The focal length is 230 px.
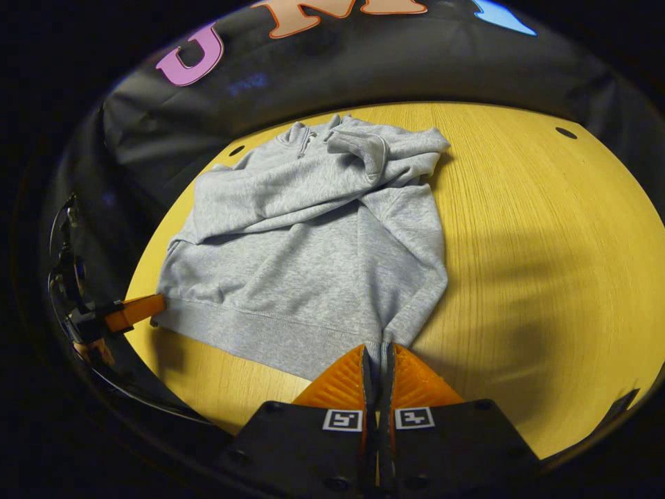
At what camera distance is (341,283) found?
19.5cm

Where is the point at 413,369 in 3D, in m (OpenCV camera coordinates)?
(0.040, 0.072, 0.096)

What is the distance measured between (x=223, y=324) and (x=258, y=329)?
0.170 ft

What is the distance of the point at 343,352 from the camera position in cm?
15.6

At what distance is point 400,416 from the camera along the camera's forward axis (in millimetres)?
55

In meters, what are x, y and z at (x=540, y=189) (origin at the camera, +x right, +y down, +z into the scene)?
(0.250, -0.090, 0.174)

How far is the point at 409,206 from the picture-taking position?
203 millimetres

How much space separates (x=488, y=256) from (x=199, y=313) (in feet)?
1.056

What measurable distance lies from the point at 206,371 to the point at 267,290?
146mm

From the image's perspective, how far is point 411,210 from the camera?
20.2cm

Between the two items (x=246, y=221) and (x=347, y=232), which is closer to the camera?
(x=347, y=232)

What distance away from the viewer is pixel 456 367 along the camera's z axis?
12.6 centimetres

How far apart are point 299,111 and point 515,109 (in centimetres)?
55.8

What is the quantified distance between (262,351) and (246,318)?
0.136 ft

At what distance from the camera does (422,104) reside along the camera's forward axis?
382mm

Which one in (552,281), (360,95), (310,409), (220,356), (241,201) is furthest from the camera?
(360,95)

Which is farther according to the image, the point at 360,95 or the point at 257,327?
the point at 360,95

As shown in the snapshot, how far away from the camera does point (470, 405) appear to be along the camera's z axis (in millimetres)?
51

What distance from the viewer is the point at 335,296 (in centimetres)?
18.9

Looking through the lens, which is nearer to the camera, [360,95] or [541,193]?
[541,193]

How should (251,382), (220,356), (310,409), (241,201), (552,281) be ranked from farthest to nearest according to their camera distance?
(241,201) → (220,356) → (251,382) → (552,281) → (310,409)

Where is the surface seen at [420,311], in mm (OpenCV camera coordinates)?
(64, 53, 152)

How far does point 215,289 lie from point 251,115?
56.8 centimetres
